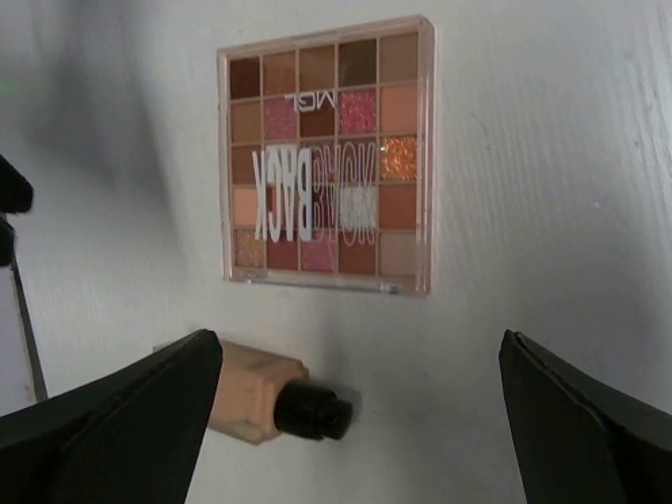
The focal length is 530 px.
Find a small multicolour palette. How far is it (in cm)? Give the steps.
Pixel: (325, 113)
Opposite edges: (327, 33), (327, 286)
Size in the image = 286 - 33 = 253 px
True size ~ 10.5 cm
Depth = focal length * true size / size in the image = 530 * 10.5 / 253 = 22.0 cm
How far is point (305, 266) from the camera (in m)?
0.235
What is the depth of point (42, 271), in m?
0.330
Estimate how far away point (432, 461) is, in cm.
22.4
